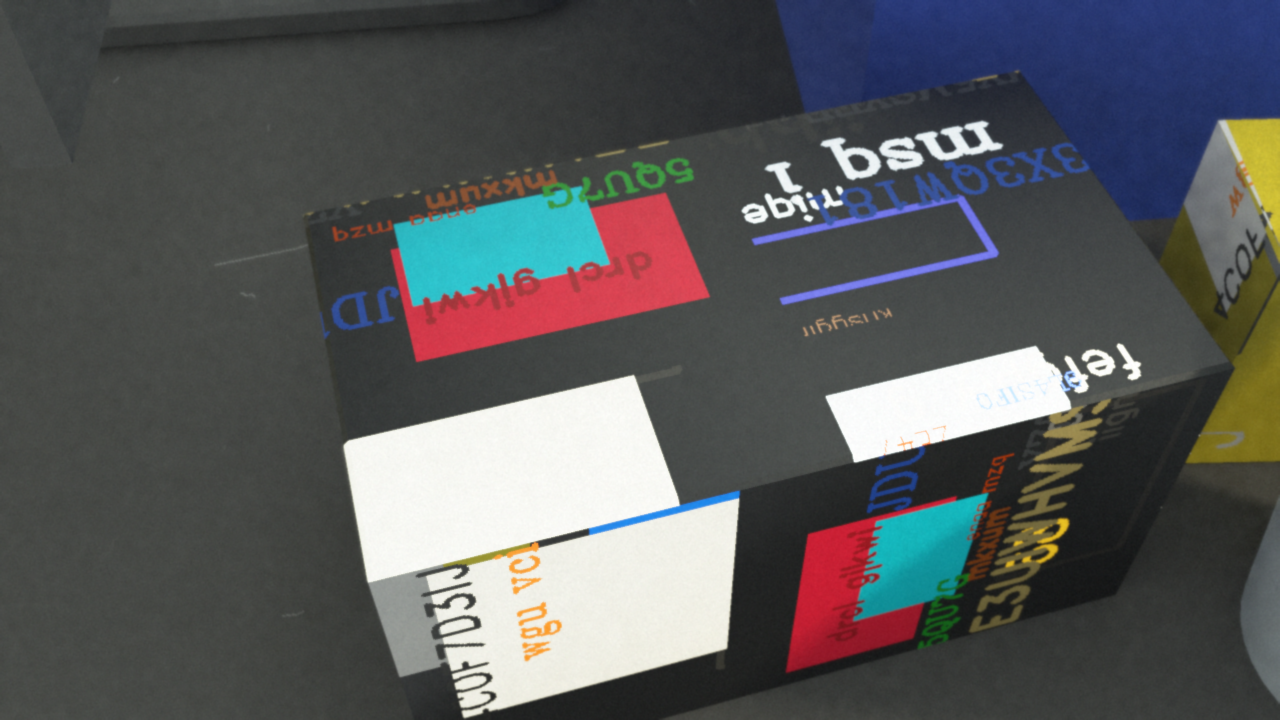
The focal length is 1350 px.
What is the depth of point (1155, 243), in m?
0.304
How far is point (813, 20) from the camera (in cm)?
31.4
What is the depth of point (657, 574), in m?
0.195
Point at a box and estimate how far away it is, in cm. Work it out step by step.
Location: (751, 403)
Opposite edges: (352, 492), (1201, 322)
Size in pixels = √((1201 - 352)² + (492 - 322)²) = 866 px
Actual size ≈ 12.6 cm
Distance = focal length × actual size / size in pixels = 1350 × 12.6 / 866 = 19.6 cm
